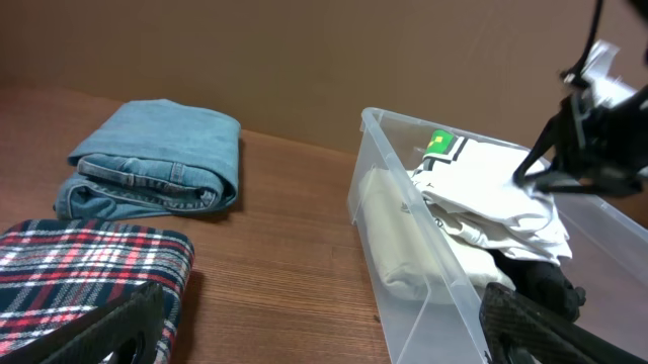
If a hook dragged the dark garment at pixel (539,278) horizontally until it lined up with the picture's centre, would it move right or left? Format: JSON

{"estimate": "left"}

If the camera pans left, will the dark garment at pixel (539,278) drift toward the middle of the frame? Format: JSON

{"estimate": "no"}

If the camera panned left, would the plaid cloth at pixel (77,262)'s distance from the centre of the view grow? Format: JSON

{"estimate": "no"}

